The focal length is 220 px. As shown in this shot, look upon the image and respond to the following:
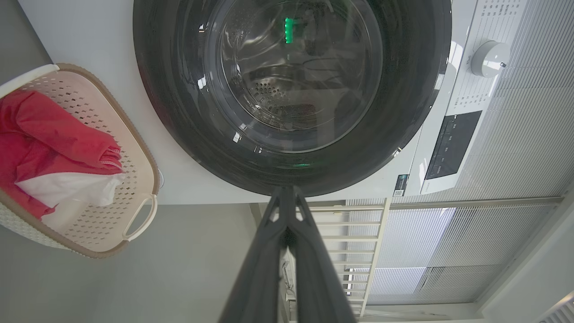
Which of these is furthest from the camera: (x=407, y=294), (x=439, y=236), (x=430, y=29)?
(x=407, y=294)

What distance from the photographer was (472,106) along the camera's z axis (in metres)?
0.39

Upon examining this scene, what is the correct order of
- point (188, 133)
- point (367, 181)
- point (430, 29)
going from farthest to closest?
1. point (367, 181)
2. point (188, 133)
3. point (430, 29)

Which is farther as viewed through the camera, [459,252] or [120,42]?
[459,252]

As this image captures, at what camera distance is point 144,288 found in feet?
1.91

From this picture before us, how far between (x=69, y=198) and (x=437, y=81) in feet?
1.91

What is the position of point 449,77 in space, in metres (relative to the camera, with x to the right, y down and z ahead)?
(0.269, -0.130, 0.357)

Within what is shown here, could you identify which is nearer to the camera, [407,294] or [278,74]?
[278,74]

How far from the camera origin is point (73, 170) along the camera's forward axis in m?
0.30

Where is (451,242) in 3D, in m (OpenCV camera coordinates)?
(1.120, 0.596, 1.464)

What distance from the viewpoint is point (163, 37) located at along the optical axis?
1.047 feet

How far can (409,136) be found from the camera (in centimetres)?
37.5

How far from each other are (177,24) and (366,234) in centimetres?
152.0

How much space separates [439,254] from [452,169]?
145.8cm

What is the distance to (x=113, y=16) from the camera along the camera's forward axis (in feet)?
1.07

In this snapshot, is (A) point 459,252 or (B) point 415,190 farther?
(A) point 459,252

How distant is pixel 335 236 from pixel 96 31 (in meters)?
1.49

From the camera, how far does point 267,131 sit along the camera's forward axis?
439 mm

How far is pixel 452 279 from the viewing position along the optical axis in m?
1.69

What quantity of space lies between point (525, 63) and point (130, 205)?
1.53m

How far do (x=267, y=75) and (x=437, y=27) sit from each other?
0.26 metres

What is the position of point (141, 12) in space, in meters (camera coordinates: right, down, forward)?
(-0.209, -0.205, 0.302)

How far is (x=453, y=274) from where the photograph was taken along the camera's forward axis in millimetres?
1656
